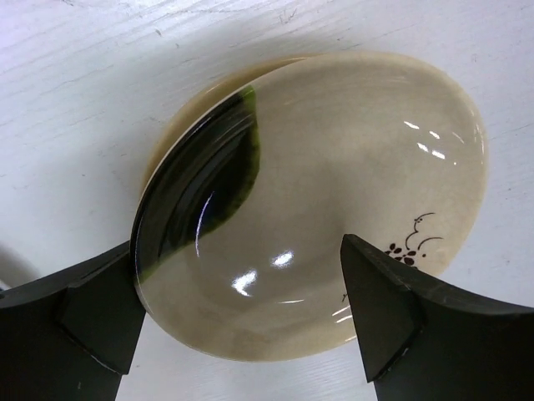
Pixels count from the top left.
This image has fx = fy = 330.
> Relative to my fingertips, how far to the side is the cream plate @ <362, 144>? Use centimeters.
right 4.6
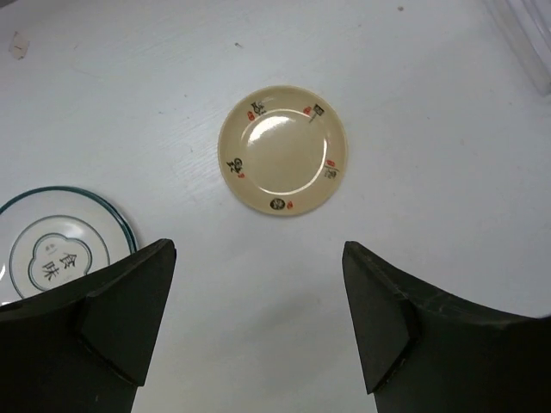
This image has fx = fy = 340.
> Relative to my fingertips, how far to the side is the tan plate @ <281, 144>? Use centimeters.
right 1.9
